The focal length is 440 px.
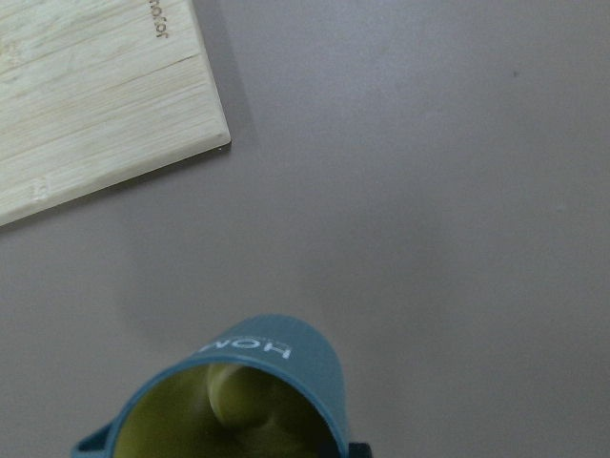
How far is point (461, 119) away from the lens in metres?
0.298

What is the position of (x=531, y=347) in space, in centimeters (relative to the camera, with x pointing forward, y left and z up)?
(27.4, -14.0, -7.5)

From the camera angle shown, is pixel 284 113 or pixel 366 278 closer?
pixel 366 278

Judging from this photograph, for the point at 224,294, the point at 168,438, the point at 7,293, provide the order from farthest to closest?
the point at 7,293, the point at 224,294, the point at 168,438

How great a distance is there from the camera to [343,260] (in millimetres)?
298

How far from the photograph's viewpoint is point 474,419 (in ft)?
0.898

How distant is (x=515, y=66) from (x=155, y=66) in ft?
0.822

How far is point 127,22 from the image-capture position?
32.7 centimetres

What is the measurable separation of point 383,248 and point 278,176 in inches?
3.50

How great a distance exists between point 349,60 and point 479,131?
0.339 feet

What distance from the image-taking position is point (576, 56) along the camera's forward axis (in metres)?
0.291

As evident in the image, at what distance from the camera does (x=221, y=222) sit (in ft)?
1.032

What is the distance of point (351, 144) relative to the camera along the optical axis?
1.007 feet

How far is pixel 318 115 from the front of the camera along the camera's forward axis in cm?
31.3

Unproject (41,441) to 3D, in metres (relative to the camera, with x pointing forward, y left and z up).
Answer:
(0.315, 0.190, -0.154)

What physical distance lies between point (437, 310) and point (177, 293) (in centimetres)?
17.8

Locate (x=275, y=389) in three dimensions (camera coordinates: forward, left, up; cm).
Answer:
(25.3, 1.7, -9.3)

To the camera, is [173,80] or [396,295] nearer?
[396,295]

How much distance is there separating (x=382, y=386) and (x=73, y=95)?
0.991ft

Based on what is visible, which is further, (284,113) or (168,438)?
(284,113)

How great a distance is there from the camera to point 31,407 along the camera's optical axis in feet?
1.048

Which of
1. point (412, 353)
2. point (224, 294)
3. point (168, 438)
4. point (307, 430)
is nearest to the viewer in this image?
point (168, 438)

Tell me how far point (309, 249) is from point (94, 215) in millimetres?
165
